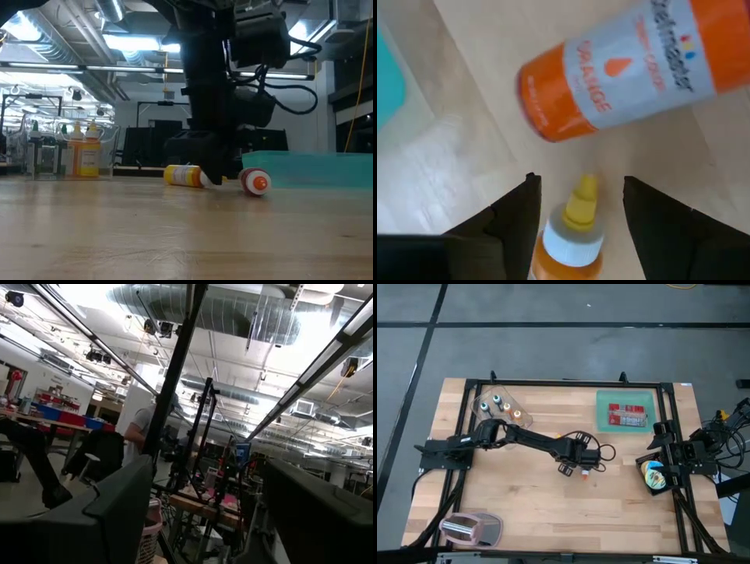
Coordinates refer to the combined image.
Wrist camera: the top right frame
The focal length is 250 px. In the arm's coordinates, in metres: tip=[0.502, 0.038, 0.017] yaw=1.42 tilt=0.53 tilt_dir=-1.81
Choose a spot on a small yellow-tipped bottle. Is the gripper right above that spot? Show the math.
Small yellow-tipped bottle: pixel (570, 232)
Spot straight below the gripper: (591, 177)
Gap right in the picture ≈ 0.000 m
Gap up in the picture ≈ -0.018 m
Picture right, in the arm's axes = (cos(yaw), sin(yaw)) = (cos(1.42), sin(1.42)) = (0.150, 0.989)
Picture up, in the arm's axes = (-sin(yaw), cos(yaw)) = (-0.989, 0.150)
Move = gap right × picture right + gap up × picture up = 0.000 × (0.150, 0.989) + (-0.018) × (-0.989, 0.150) = (0.018, -0.003) m
New position = tip + move = (0.502, 0.038) + (0.018, -0.003) = (0.520, 0.035) m
Distance to move = √(0.018² + (-0.003)²) = 0.018 m
Lined up (within 0.02 m)? 0.018 < 0.02, so yes
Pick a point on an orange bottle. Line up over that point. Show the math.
Orange bottle: pixel (648, 66)
Spot straight below the gripper: (591, 177)
Gap right in the picture ≈ 0.027 m
Gap up in the picture ≈ 0.050 m
Picture right, in the arm's axes = (cos(yaw), sin(yaw)) = (cos(1.42), sin(1.42)) = (0.150, 0.989)
Picture up, in the arm's axes = (-sin(yaw), cos(yaw)) = (-0.989, 0.150)
Move = gap right × picture right + gap up × picture up = 0.027 × (0.150, 0.989) + 0.050 × (-0.989, 0.150) = (-0.045, 0.034) m
New position = tip + move = (0.502, 0.038) + (-0.045, 0.034) = (0.457, 0.072) m
Distance to move = √((-0.045)² + 0.034²) = 0.056 m
Lined up before moving (within 0.02 m)? 0.056 ≥ 0.02, so no
